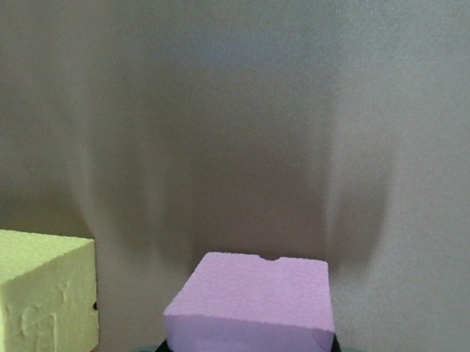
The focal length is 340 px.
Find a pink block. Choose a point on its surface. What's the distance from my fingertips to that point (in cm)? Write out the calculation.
Where the fingertips would meet: at (257, 341), depth ≈ 16.4 cm
Pink block: at (250, 325), depth ≈ 11.3 cm
Ahead = object depth - fingertip depth = 11.3 - 16.4 = -5.1 cm
Right of the fingertips ≈ 0.1 cm
Down from the fingertips ≈ -2.5 cm
Straight-line distance = √(ahead² + right² + down²) = √((-5.1)² + 0.1² + (-2.5)²) = 5.7 cm
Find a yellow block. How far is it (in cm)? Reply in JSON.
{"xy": [45, 272], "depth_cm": 14.5}
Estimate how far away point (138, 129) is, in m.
0.164
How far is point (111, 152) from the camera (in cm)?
16.7
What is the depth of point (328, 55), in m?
0.150
